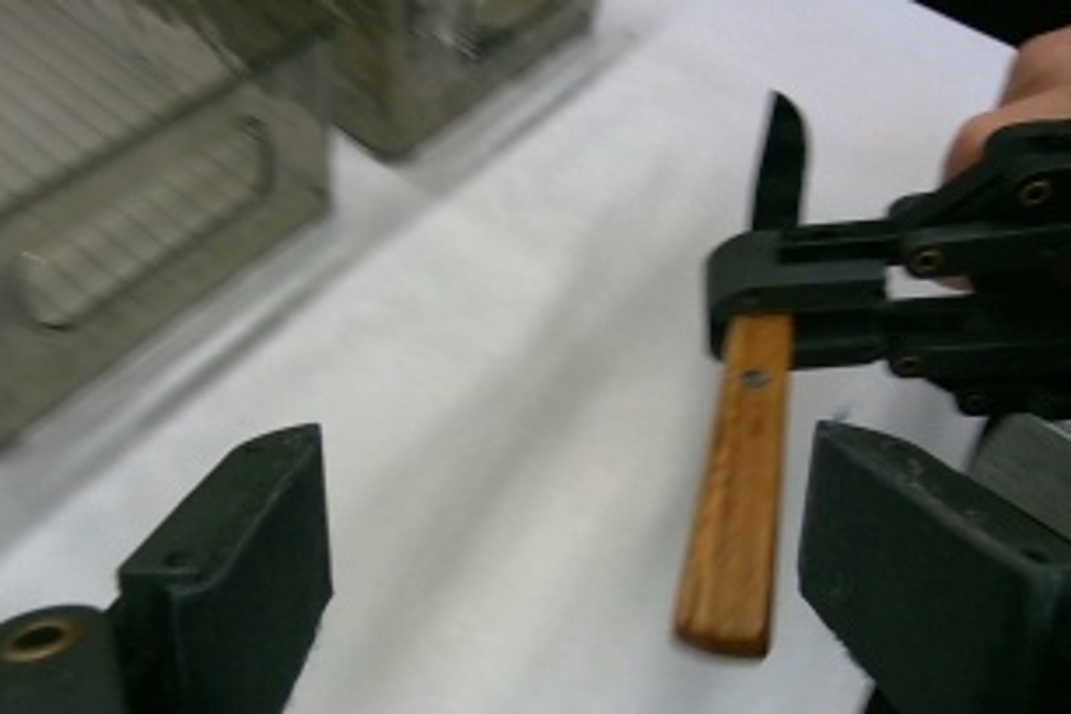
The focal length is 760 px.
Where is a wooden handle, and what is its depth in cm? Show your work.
Position in the image: (726, 593)
Edge pixels: (706, 481), (779, 487)
Span in the image = √((779 - 706)² + (487 - 481)²) = 73 px
True span ≈ 1.4 cm
Depth = focal length × true span / span in the image = 760 × 1.4 / 73 = 14.6 cm
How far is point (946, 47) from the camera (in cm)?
41.4
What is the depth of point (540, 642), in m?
0.219
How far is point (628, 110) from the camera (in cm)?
34.5
